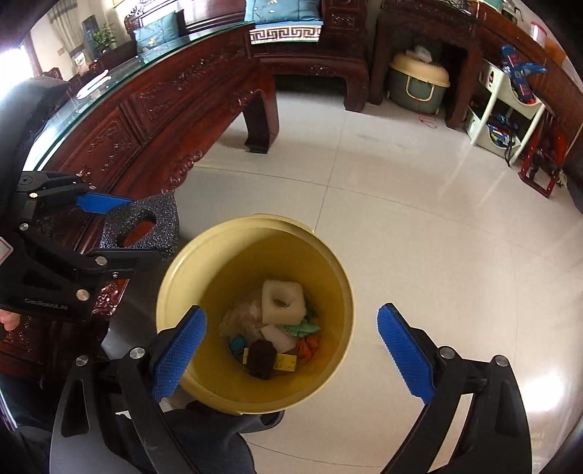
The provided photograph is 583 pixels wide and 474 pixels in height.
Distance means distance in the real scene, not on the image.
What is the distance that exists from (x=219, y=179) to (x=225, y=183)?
0.118 ft

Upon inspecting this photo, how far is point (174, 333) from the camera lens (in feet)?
0.269

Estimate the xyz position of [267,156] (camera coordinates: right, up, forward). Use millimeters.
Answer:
(-87, 338, 809)

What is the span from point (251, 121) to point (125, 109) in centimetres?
52.2

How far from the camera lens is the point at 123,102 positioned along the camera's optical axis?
0.221 meters

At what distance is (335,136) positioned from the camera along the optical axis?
84.6cm

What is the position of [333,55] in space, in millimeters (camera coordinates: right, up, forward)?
(193, 840, 717)

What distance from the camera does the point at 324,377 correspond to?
0.773 feet

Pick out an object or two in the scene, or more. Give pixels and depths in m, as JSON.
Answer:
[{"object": "white foam block", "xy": [284, 303], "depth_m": 0.473}, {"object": "floor", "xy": [419, 218], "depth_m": 0.647}, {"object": "yellow bin", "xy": [175, 277], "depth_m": 0.315}]

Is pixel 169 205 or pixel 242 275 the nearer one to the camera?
pixel 169 205

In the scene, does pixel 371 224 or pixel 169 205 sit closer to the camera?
pixel 169 205

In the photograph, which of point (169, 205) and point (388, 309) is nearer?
point (388, 309)

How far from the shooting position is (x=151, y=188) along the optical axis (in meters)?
0.335

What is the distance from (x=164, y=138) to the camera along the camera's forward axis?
1.104 feet

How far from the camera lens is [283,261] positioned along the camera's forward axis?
0.442 metres

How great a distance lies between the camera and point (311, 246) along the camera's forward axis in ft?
1.079

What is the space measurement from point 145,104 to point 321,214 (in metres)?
0.551

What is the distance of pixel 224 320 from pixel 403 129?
3.544 ft
